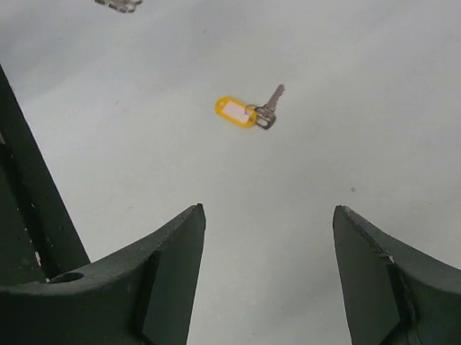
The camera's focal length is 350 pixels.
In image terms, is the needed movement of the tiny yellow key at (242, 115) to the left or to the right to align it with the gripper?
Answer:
right
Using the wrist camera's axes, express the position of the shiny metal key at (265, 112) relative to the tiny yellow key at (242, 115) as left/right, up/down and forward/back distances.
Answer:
2.3 cm right, then 0.3 cm up, then 0.2 cm forward
